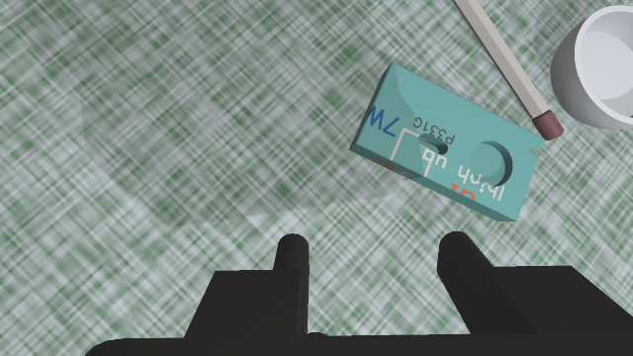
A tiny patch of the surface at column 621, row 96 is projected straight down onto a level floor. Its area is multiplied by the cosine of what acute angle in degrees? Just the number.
0
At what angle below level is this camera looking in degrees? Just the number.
79
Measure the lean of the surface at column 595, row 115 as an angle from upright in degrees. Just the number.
4
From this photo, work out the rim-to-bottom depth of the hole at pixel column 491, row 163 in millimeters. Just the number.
5
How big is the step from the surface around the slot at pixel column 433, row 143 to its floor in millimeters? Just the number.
8
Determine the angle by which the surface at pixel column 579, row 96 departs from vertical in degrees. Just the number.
3
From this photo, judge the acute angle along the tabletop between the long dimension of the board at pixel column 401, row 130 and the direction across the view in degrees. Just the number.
24
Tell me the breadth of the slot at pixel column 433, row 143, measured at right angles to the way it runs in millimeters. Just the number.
6
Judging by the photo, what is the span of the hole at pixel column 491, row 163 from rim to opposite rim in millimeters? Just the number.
18
